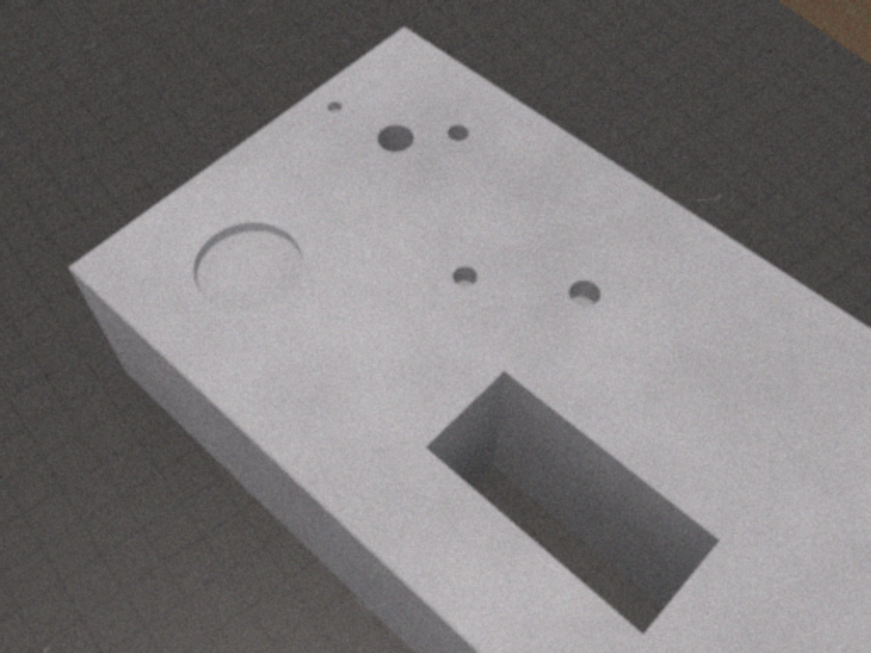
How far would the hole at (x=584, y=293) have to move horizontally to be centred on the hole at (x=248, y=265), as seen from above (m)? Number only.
0.09

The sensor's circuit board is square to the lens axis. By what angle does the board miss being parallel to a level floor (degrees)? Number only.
32

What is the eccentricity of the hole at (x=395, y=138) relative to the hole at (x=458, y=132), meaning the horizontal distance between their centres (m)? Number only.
0.02

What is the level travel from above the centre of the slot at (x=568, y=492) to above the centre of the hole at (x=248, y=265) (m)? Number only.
0.10

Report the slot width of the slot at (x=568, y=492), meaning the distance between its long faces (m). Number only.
0.03

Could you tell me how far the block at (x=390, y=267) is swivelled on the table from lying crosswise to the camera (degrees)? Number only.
43

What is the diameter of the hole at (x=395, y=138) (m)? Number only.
0.01

